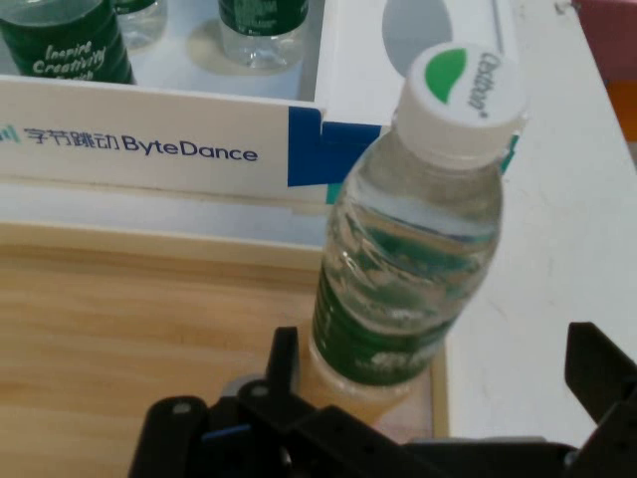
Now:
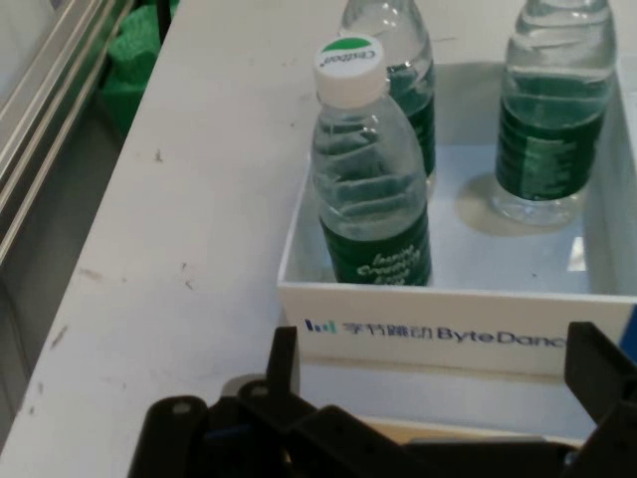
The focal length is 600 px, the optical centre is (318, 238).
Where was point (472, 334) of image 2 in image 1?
[157, 144]
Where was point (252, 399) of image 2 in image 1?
on the gripper
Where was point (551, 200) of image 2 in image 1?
[266, 37]
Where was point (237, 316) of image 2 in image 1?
out of view
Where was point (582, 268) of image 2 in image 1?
hidden
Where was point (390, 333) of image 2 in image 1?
[76, 142]
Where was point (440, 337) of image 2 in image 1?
[126, 147]
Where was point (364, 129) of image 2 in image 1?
out of view
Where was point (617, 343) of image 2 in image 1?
[287, 155]
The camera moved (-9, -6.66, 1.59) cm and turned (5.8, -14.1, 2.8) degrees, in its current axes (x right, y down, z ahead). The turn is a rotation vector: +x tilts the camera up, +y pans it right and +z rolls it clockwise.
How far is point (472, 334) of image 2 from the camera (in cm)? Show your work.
In image 1: (157, 144)
Lens distortion: small
Corrected for the turn = (157, 144) rotated by (-5.8, 14.1, -2.8) degrees = (307, 212)
Disparity in x = 307 - 472 = -165 px
Pixels from centre = 307 - 318 = -11 px
Depth = (focal length * move right - pixels from centre * move ahead) / disparity = (600 * (-9) - (-11) * 1.59) / (-165) = (-5400 - (-17.49)) / (-165) = -5382.51 / (-165) = 32.6 cm
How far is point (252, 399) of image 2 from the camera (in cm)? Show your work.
In image 1: it moves with the camera, so can't triangulate
Depth by eye ≈ 12.9 cm
